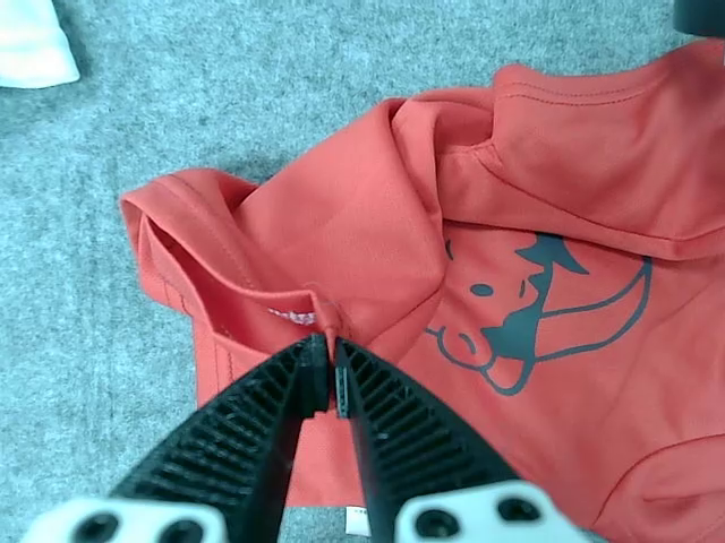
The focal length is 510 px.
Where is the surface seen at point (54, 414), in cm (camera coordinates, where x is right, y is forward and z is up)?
(-14.2, 24.7, -7.0)

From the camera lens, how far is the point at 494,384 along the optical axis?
0.224 meters

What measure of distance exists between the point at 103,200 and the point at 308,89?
110 millimetres

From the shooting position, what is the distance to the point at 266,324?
17.5cm

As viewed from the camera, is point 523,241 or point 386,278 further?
point 523,241

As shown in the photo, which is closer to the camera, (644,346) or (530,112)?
(530,112)

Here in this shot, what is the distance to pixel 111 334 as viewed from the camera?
244 millimetres

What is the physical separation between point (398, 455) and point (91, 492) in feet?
0.725

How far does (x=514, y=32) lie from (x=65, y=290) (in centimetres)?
24.1

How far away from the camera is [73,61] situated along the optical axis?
0.239 meters

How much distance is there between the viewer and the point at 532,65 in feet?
0.776

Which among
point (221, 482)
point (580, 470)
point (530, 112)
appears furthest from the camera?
point (580, 470)

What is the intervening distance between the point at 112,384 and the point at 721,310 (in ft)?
0.928

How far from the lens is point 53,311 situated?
24.5 centimetres

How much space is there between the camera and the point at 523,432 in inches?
8.79

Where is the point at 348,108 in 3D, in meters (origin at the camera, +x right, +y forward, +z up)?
(-0.001, 0.242, 0.075)

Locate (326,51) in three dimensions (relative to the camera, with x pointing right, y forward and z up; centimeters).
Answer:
(-1.1, 24.1, 10.2)

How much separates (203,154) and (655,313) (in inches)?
8.65

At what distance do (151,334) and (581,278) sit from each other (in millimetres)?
200

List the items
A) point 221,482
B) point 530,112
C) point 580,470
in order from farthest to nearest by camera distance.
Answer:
point 580,470, point 530,112, point 221,482

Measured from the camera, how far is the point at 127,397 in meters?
0.246

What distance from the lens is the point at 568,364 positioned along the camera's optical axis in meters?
0.228
